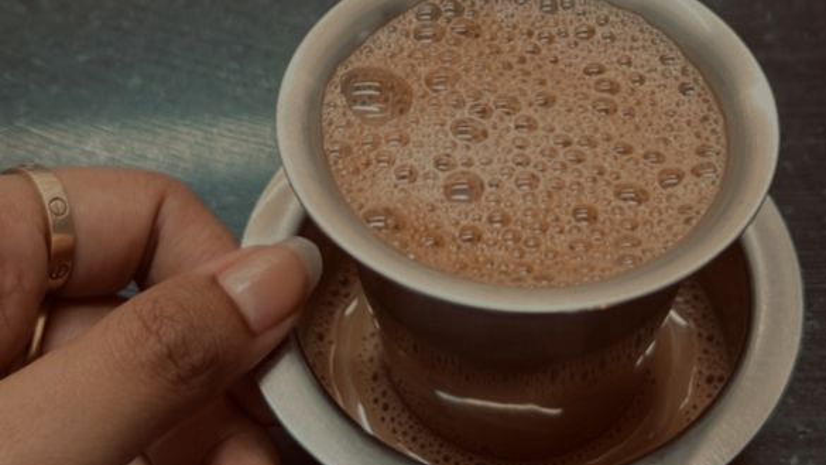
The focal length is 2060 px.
Question: Estimate depth: the cup of tea located at (523, 177).
Answer: Looks like 32.7 centimetres.

